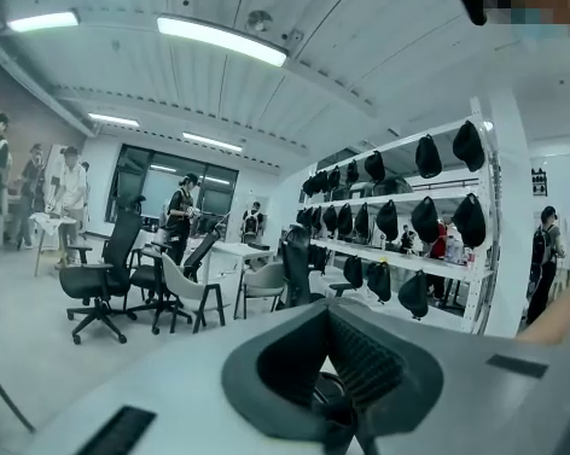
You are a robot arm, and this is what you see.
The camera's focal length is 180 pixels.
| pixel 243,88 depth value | 2.21 m |
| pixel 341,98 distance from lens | 1.75 m |
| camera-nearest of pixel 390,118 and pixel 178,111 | Pixel 390,118 |
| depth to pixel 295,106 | 2.43 m |
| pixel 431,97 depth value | 1.38 m |
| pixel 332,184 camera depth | 1.76 m |
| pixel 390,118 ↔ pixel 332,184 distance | 1.28 m |
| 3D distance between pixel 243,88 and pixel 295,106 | 0.80 m |
